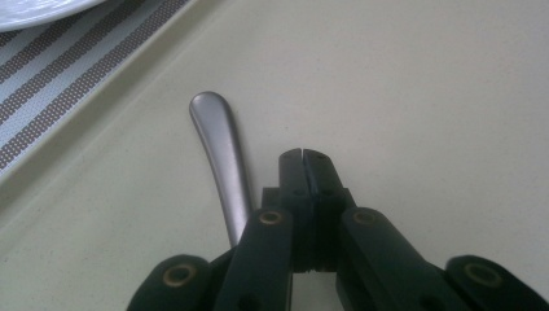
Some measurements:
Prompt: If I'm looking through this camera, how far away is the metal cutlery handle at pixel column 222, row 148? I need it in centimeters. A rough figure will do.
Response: 13 cm.

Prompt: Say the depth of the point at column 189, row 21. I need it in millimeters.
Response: 148 mm.

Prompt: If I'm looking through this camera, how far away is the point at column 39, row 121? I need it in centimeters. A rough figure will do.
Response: 14 cm.

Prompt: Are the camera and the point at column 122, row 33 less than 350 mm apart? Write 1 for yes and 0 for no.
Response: 1

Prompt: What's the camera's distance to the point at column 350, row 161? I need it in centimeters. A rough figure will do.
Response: 13 cm.

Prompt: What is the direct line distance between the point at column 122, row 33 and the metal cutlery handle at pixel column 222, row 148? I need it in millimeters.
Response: 97 mm.

